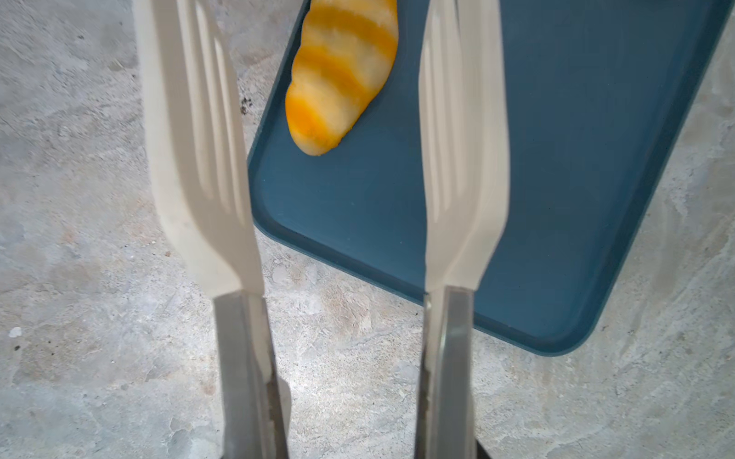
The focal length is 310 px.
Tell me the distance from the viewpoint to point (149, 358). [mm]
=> 208
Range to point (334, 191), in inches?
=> 8.7
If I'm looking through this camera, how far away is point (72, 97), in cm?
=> 20.2
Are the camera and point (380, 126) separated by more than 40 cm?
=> no
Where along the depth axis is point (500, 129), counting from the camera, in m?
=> 0.064
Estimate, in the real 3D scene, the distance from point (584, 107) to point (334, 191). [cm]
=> 18.8
